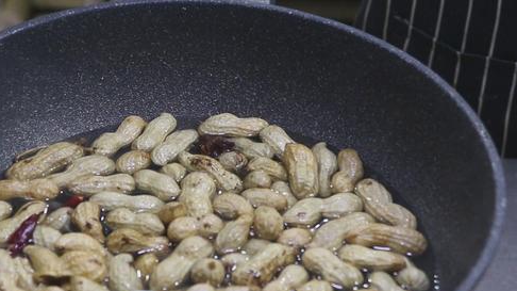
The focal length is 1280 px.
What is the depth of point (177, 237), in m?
0.71
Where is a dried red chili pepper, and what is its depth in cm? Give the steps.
Location: (22, 235)
Endpoints: (11, 254), (37, 213)
Span in the image = sqrt((37 - 11)^2 + (254 - 213)^2) = 49 px
Actual span: about 2.7 cm
Distance = focal length * actual span / span in the image = 1280 * 2.7 / 49 = 70.5 cm
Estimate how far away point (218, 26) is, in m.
0.80
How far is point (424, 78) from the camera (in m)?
0.72
